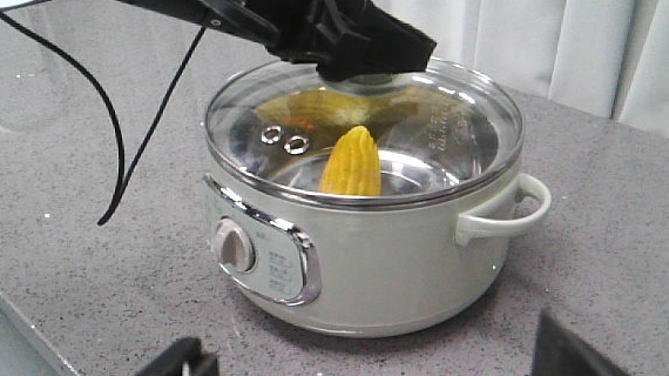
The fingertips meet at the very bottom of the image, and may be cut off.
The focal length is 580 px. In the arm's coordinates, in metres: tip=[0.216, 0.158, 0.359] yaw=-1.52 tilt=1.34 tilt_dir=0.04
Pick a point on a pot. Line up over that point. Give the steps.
Pot: at (383, 264)
Going straight down, the gripper lands: below the image
Error right in the image: about 0.010 m
Error up in the image: about 0.211 m
Image right, in the arm's axes = (cos(yaw), sin(yaw)) = (cos(-1.52), sin(-1.52)) = (0.051, -0.999)
Image up, in the arm's axes = (-sin(yaw), cos(yaw)) = (0.999, 0.051)
Move = error right * image right + error up * image up = 0.010 * (0.051, -0.999) + 0.211 * (0.999, 0.051) = (0.211, 0.001) m
Goal = tip + move = (0.216, 0.158) + (0.211, 0.001) = (0.427, 0.159) m
Distance to move = sqrt(0.211^2 + 0.001^2) = 0.211 m
Lined up to begin with (within 0.02 m)? 0.211 >= 0.02, so no
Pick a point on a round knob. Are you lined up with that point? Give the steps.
Round knob: at (231, 246)
Going straight down, the gripper lands: below the image
Error right in the image: about -0.092 m
Error up in the image: about 0.235 m
Image right, in the arm's axes = (cos(yaw), sin(yaw)) = (cos(-1.52), sin(-1.52)) = (0.051, -0.999)
Image up, in the arm's axes = (-sin(yaw), cos(yaw)) = (0.999, 0.051)
Move = error right * image right + error up * image up = -0.092 * (0.051, -0.999) + 0.235 * (0.999, 0.051) = (0.230, 0.104) m
Goal = tip + move = (0.216, 0.158) + (0.230, 0.104) = (0.446, 0.262) m
Distance to move = sqrt(0.230^2 + 0.104^2) = 0.252 m
Lined up (within 0.02 m)? 0.252 >= 0.02, so no
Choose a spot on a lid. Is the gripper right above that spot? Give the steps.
Lid: at (271, 123)
Going straight down, the gripper lands: below the image
Error right in the image: about -0.078 m
Error up in the image: about 0.366 m
Image right, in the arm's axes = (cos(yaw), sin(yaw)) = (cos(-1.52), sin(-1.52)) = (0.051, -0.999)
Image up, in the arm's axes = (-sin(yaw), cos(yaw)) = (0.999, 0.051)
Move = error right * image right + error up * image up = -0.078 * (0.051, -0.999) + 0.366 * (0.999, 0.051) = (0.362, 0.097) m
Goal = tip + move = (0.216, 0.158) + (0.362, 0.097) = (0.578, 0.255) m
Distance to move = sqrt(0.362^2 + 0.097^2) = 0.375 m
Lined up (within 0.02 m)? 0.375 >= 0.02, so no
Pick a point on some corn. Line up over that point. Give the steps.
Corn: at (352, 170)
Going straight down, the gripper lands: below the image
Error right in the image: about -0.011 m
Error up in the image: about 0.322 m
Image right, in the arm's axes = (cos(yaw), sin(yaw)) = (cos(-1.52), sin(-1.52)) = (0.051, -0.999)
Image up, in the arm's axes = (-sin(yaw), cos(yaw)) = (0.999, 0.051)
Move = error right * image right + error up * image up = -0.011 * (0.051, -0.999) + 0.322 * (0.999, 0.051) = (0.321, 0.027) m
Goal = tip + move = (0.216, 0.158) + (0.321, 0.027) = (0.537, 0.185) m
Distance to move = sqrt(0.321^2 + 0.027^2) = 0.322 m
Lined up to begin with (within 0.02 m)? 0.322 >= 0.02, so no
